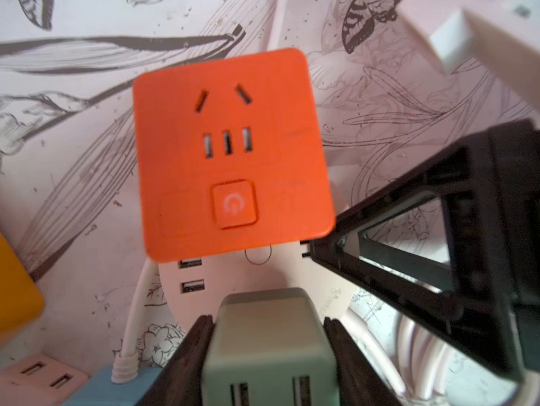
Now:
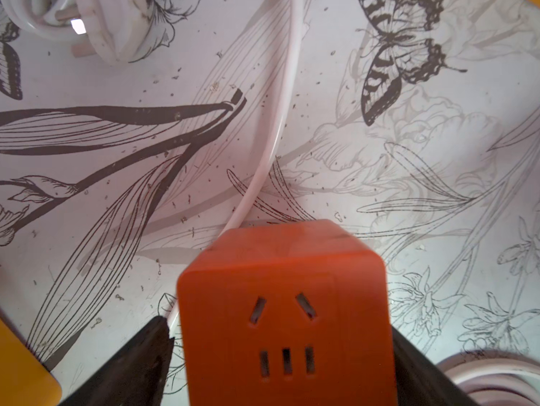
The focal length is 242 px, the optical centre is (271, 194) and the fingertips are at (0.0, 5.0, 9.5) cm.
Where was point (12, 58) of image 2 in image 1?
out of view
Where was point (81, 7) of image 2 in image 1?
out of view
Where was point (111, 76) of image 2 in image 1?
[131, 14]
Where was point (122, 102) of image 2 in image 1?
[138, 33]
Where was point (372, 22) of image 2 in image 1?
out of view
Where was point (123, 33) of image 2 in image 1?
out of view
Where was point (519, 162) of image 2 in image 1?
[478, 83]
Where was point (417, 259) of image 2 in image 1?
[400, 166]
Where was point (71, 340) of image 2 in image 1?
[63, 248]
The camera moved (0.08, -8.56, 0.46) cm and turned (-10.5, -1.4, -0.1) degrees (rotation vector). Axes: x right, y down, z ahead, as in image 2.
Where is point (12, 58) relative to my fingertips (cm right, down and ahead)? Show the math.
Same point in image 1: out of view, so can't triangulate
Depth ≈ 14.8 cm
Right of the camera ≈ -15.9 cm
Down from the camera ≈ -7.8 cm
Offset = (right, down, depth) − fingertips = (-15.9, -7.8, 14.8) − (0.0, 5.0, 9.5) = (-15.9, -12.8, 5.3) cm
If I closed now, would that point be between the fingertips? no
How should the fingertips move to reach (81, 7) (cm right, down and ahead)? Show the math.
Same point in image 1: out of view, so can't triangulate
Depth ≈ 12.2 cm
Right of the camera ≈ -9.6 cm
Down from the camera ≈ -8.9 cm
Offset = (right, down, depth) − fingertips = (-9.6, -8.9, 12.2) − (0.0, 5.0, 9.5) = (-9.6, -13.9, 2.7) cm
If I closed now, would that point be between the fingertips? no
